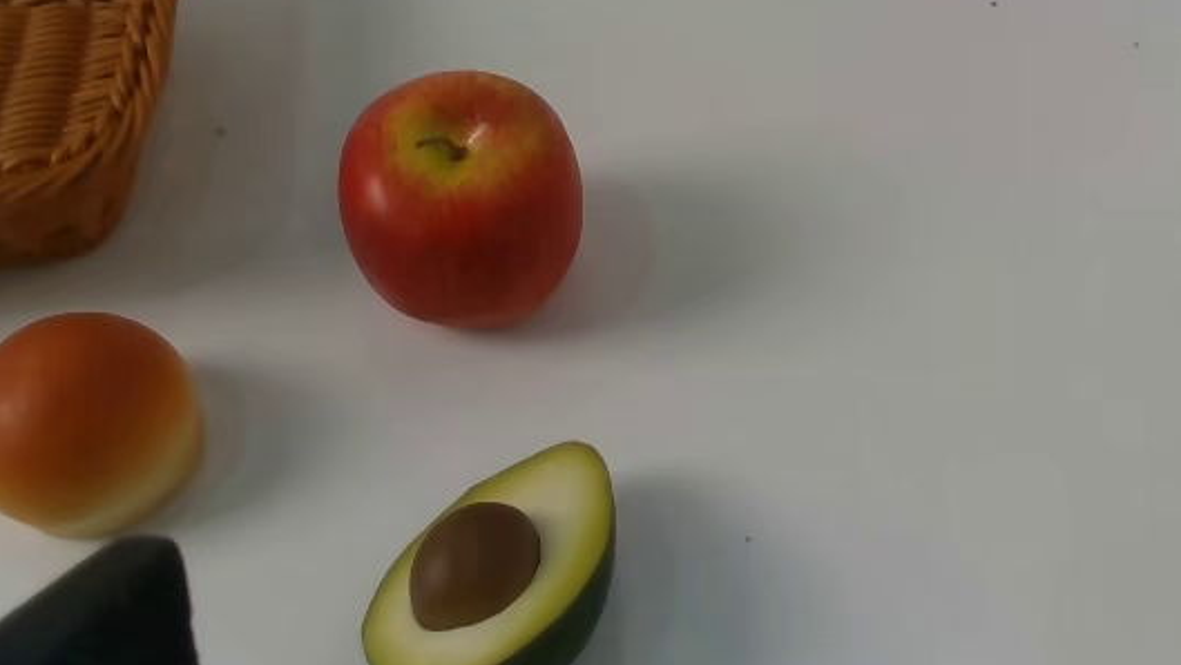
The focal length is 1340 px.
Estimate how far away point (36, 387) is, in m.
0.387
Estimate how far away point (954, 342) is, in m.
0.455
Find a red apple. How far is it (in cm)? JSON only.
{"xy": [458, 195], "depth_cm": 41.5}
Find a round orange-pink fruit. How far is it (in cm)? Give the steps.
Position in the image: (74, 425)
Edge pixels: (82, 313), (82, 538)
Span in pixels = 538 − 313 = 225 px
Actual span ≈ 6.7 cm
Depth = focal length × actual span ÷ span in pixels = 1340 × 6.7 ÷ 225 = 39.9 cm
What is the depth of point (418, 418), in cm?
44.0
